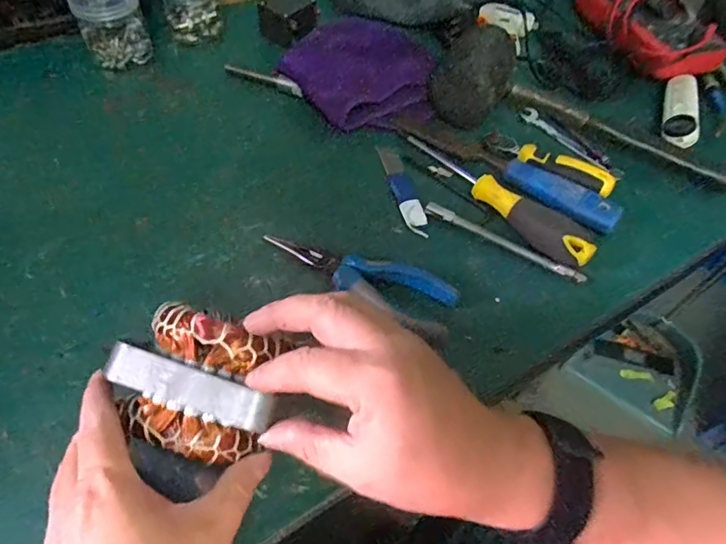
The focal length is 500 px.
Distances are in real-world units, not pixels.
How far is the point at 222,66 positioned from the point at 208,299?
28.6 cm

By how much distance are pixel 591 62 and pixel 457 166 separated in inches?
9.26

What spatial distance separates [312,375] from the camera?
0.728ft

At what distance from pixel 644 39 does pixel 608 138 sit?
16.8 cm

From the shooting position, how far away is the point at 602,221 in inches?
16.54

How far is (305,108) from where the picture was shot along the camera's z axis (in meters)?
0.50

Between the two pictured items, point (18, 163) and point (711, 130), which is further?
point (711, 130)

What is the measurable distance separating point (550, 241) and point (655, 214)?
0.13m

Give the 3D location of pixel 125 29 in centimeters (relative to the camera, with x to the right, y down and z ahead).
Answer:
(-23.9, -24.3, 50.4)

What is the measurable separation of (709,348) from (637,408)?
1.061 ft

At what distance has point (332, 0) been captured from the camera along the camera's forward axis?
0.60m

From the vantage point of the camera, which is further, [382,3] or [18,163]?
[382,3]

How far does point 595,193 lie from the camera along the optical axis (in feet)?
1.44

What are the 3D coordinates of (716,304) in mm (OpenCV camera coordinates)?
(925, 85, 1315)

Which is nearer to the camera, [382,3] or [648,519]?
[648,519]

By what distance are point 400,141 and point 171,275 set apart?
0.24 m

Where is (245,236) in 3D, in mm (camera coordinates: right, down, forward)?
(-96, -30, 413)

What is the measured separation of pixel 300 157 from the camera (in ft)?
1.55

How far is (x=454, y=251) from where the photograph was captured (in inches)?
16.39

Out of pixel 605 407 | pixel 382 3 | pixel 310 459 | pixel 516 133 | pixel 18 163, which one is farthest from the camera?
pixel 605 407

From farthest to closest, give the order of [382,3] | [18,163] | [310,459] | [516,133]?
1. [382,3]
2. [516,133]
3. [18,163]
4. [310,459]

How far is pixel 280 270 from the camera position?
0.39m

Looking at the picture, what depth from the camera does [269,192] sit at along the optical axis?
44.8 centimetres
